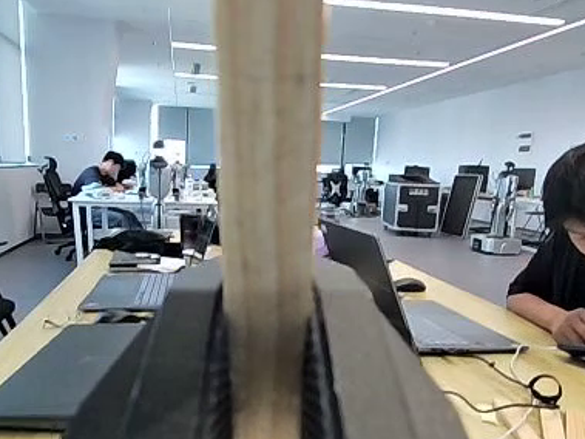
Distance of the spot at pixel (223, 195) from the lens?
The spot at pixel (223, 195) sits about 6.6 cm away.

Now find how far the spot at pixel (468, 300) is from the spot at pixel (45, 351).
Best guess: 105.6 cm.

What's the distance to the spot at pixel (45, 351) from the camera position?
Roughly 73.0 cm.

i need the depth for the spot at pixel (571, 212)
It's roughly 86.0 cm from the lens.

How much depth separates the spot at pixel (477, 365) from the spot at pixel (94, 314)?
by 14.3 cm

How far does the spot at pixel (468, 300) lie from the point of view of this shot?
Its depth is about 130.4 cm.

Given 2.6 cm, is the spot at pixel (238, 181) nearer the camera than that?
nope

